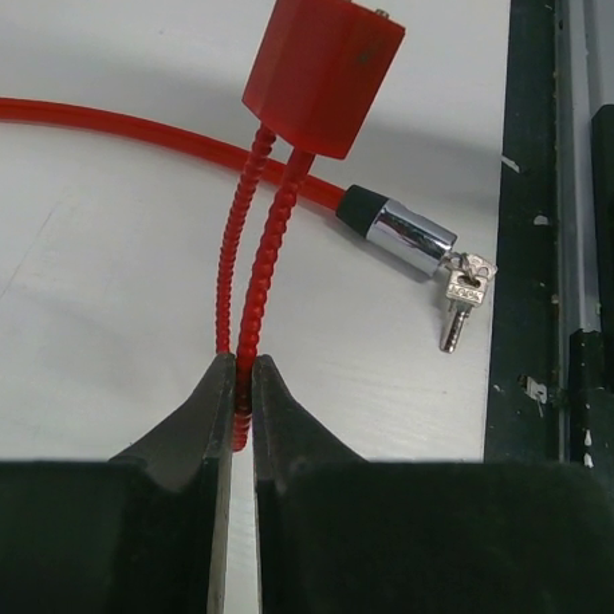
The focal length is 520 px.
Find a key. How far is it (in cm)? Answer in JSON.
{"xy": [473, 272], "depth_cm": 25.2}
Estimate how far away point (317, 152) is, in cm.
11.8
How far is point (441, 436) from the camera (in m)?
0.231
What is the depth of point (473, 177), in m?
0.308
